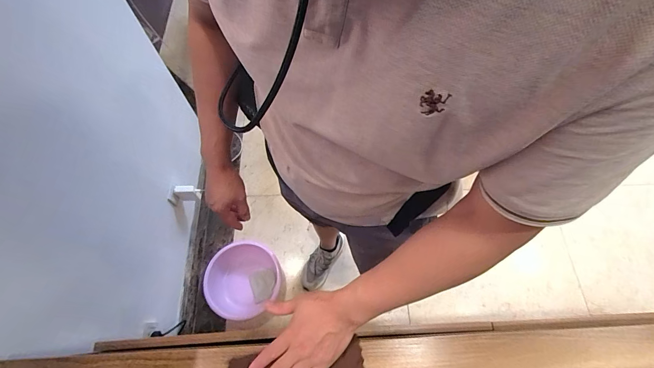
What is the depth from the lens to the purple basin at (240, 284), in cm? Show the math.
Edge pixels: (203, 282), (284, 282)
Real size across the view ~ 33.7 cm
Size in pixels = 284 - 203 = 81 px
Focal length ~ 320 px
Depth = focal length * real size / size in pixels = 320 * 33.7 / 81 = 133.1 cm
